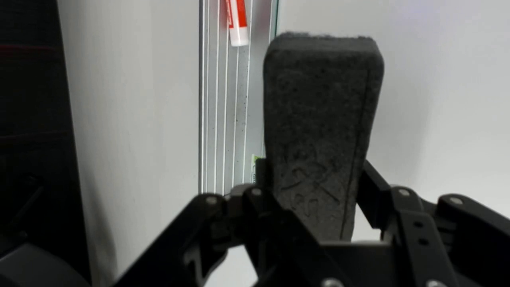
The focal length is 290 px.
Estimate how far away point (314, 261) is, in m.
0.08
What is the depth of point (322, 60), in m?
0.12
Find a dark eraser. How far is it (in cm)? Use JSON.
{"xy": [323, 70], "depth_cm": 11.7}
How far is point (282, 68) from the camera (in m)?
0.12
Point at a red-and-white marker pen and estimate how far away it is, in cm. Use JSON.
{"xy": [238, 27], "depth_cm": 28.8}
